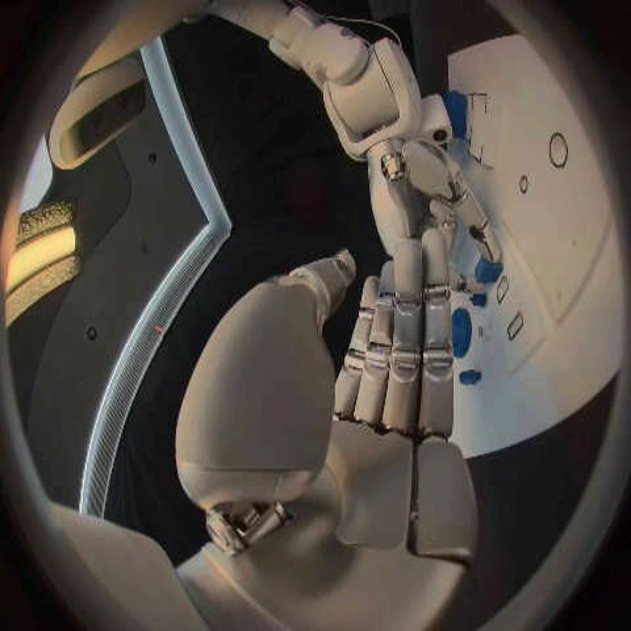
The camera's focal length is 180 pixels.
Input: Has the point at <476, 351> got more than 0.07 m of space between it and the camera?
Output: yes
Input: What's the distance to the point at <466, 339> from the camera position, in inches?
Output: 7.4 in
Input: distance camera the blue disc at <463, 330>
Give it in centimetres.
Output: 19.3 cm
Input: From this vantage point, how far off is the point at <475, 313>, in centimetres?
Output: 18.1 cm
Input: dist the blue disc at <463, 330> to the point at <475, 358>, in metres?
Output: 0.034 m
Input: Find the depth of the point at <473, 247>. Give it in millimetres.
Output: 173 mm
